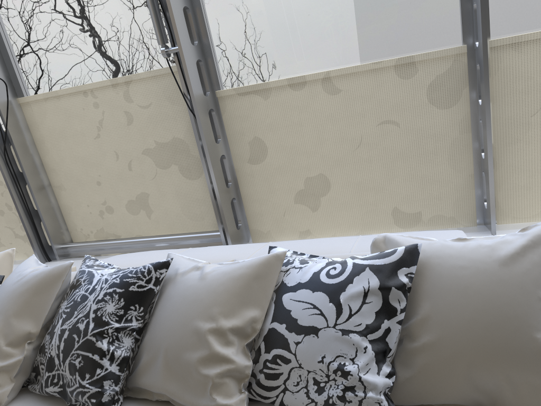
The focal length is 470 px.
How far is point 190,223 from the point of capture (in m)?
3.30

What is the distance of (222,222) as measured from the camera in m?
3.07

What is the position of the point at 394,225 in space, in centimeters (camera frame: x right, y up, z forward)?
(77, -14, 292)

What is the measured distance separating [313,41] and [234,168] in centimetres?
94

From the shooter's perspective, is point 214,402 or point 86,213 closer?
point 214,402

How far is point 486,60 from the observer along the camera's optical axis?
7.30 feet

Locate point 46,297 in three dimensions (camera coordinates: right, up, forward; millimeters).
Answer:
(-852, -358, 1780)

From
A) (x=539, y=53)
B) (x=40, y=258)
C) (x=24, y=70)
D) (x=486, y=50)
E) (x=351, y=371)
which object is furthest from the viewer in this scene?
(x=40, y=258)

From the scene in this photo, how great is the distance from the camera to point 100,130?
319cm

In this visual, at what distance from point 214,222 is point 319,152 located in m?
0.90

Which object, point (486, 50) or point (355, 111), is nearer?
point (486, 50)

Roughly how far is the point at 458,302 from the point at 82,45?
110 inches

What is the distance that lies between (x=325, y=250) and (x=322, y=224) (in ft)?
3.53

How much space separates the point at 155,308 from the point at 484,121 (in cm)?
185

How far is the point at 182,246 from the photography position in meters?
3.28

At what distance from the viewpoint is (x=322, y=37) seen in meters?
2.67

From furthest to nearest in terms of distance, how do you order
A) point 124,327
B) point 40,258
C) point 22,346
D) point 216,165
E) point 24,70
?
1. point 40,258
2. point 24,70
3. point 216,165
4. point 22,346
5. point 124,327

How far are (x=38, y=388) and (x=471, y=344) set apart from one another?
4.79 ft

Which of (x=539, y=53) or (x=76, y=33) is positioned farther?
(x=76, y=33)

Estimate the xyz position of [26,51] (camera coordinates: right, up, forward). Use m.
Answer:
(-1.66, 1.03, 3.18)

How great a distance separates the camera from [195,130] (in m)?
2.85

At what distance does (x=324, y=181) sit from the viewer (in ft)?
9.59

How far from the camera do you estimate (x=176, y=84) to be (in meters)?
2.93
